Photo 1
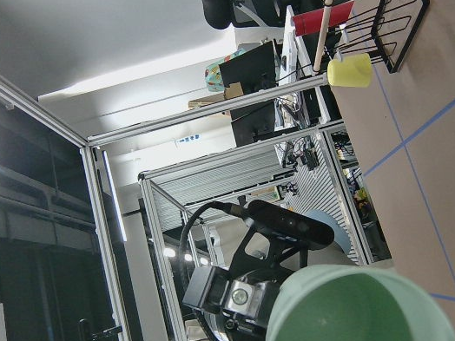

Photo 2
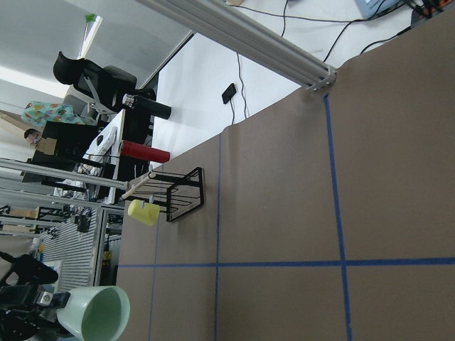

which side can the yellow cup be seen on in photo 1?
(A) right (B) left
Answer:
A
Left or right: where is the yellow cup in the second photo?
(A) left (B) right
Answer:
A
